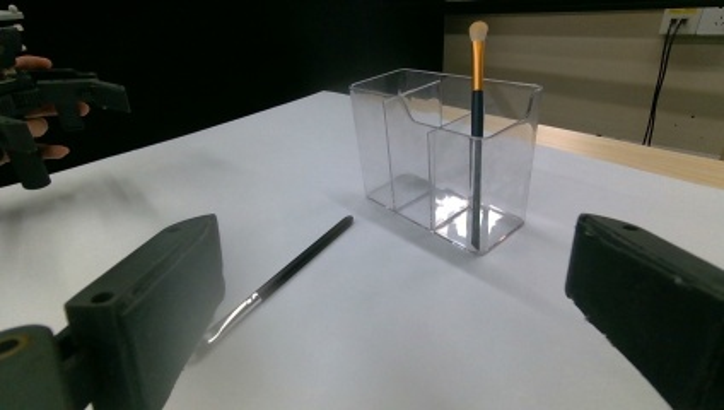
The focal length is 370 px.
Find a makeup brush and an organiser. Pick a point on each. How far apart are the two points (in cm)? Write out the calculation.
Makeup brush: at (478, 28), depth ≈ 25.1 cm
Organiser: at (424, 158), depth ≈ 24.6 cm
Gap in the image plane ≈ 9.7 cm
Depth gap = 25.1 - 24.6 = 0.5 cm
Distance = √(gap in the image plane² + depth gap²) = √(9.7² + 0.5²) = 9.7 cm
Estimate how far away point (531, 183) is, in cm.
31.6
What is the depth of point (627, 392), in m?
0.160
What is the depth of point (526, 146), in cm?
23.1
